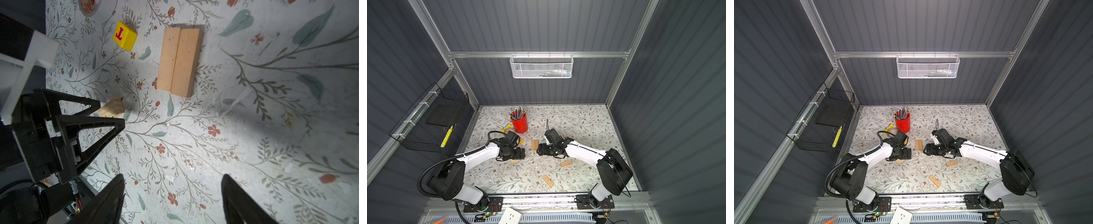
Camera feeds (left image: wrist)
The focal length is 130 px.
What's the approach-axis offset to the yellow block at (125, 35) from the fingertips? Use mm.
161 millimetres.
left shift needed to align gripper with the yellow block at (125, 35)? Answer yes or no.
Yes.
